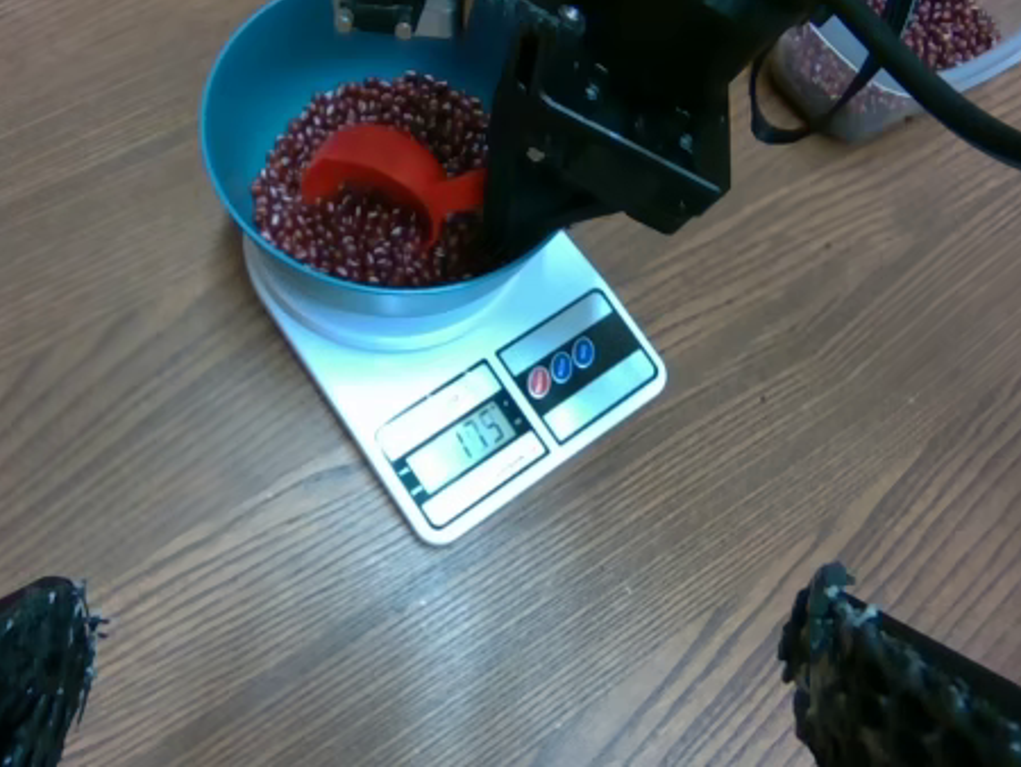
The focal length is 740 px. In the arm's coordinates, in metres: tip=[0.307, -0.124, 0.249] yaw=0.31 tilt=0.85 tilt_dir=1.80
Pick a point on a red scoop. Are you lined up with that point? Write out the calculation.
Red scoop: at (373, 155)
Where the gripper would land if lowered straight down: (394, 654)
Error right in the picture ~ -0.018 m
Error up in the picture ~ 0.195 m
Picture right, in the arm's axes = (cos(yaw), sin(yaw)) = (cos(0.31), sin(0.31)) = (0.952, 0.305)
Picture up, in the arm's axes = (-sin(yaw), cos(yaw)) = (-0.305, 0.952)
Move = error right * picture right + error up * picture up = -0.018 * (0.952, 0.305) + 0.195 * (-0.305, 0.952) = (-0.077, 0.180) m
New position = tip + move = (0.307, -0.124) + (-0.077, 0.180) = (0.230, 0.056) m
Distance to move = sqrt((-0.077)**2 + 0.180**2) = 0.196 m
Lined up (within 0.02 m)? 0.196 >= 0.02, so no
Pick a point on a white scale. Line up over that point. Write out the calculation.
White scale: at (470, 411)
Where the gripper would land if lowered straight down: (394, 654)
Error right in the picture ~ 0.032 m
Error up in the picture ~ 0.109 m
Picture right, in the arm's axes = (cos(yaw), sin(yaw)) = (cos(0.31), sin(0.31)) = (0.952, 0.305)
Picture up, in the arm's axes = (-sin(yaw), cos(yaw)) = (-0.305, 0.952)
Move = error right * picture right + error up * picture up = 0.032 * (0.952, 0.305) + 0.109 * (-0.305, 0.952) = (-0.003, 0.114) m
New position = tip + move = (0.307, -0.124) + (-0.003, 0.114) = (0.304, -0.010) m
Distance to move = sqrt((-0.003)**2 + 0.114**2) = 0.114 m
Lined up to begin with (within 0.02 m)? 0.114 >= 0.02, so no
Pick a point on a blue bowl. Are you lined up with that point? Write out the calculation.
Blue bowl: at (289, 60)
Where the gripper would land if lowered straight down: (394, 654)
Error right in the picture ~ -0.061 m
Error up in the picture ~ 0.259 m
Picture right, in the arm's axes = (cos(yaw), sin(yaw)) = (cos(0.31), sin(0.31)) = (0.952, 0.305)
Picture up, in the arm's axes = (-sin(yaw), cos(yaw)) = (-0.305, 0.952)
Move = error right * picture right + error up * picture up = -0.061 * (0.952, 0.305) + 0.259 * (-0.305, 0.952) = (-0.137, 0.228) m
New position = tip + move = (0.307, -0.124) + (-0.137, 0.228) = (0.170, 0.104) m
Distance to move = sqrt((-0.137)**2 + 0.228**2) = 0.266 m
Lined up (within 0.02 m)? 0.266 >= 0.02, so no
